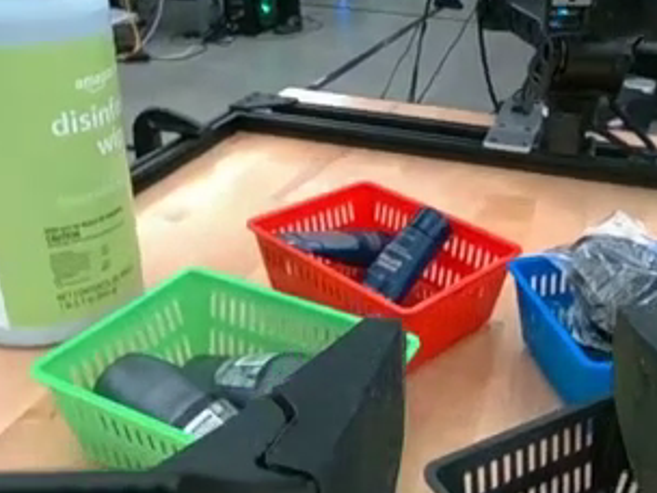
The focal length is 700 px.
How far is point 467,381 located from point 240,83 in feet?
10.041

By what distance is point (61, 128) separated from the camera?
0.418 metres

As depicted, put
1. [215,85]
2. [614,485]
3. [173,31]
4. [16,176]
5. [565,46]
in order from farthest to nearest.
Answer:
[173,31] > [215,85] > [565,46] > [16,176] > [614,485]

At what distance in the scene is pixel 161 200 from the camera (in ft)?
2.284

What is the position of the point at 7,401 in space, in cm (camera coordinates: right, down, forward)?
(-17.9, 8.7, 43.6)

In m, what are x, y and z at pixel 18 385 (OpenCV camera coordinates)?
(-0.178, 0.081, 0.448)

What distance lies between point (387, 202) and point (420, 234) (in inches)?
3.17

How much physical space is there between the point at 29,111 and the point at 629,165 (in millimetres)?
589

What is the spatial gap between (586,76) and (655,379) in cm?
64.9

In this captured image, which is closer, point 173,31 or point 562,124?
point 562,124

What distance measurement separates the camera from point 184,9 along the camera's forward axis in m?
4.211

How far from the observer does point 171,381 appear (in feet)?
1.236

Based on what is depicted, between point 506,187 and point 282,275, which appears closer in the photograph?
point 282,275

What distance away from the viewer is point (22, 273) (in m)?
0.451

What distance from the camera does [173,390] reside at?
372mm

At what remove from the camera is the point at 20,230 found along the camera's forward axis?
43.8 centimetres

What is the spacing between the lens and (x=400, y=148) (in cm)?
81.6

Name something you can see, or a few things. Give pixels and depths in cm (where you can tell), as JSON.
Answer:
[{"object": "green tray", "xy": [156, 316], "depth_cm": 42.4}, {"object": "red tray", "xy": [329, 292]}]
